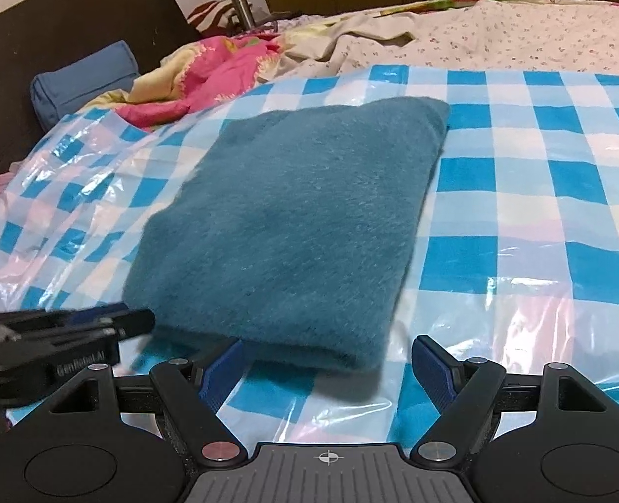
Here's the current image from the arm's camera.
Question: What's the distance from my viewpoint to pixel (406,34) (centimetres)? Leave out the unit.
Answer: 64.8

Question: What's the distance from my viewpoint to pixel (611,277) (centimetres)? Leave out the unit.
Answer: 20.0

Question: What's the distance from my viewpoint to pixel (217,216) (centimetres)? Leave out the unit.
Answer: 26.5

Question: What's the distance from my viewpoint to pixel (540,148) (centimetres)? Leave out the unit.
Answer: 30.8

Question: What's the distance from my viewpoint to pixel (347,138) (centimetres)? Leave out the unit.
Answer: 28.0

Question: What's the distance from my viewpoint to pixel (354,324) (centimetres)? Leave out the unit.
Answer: 18.8

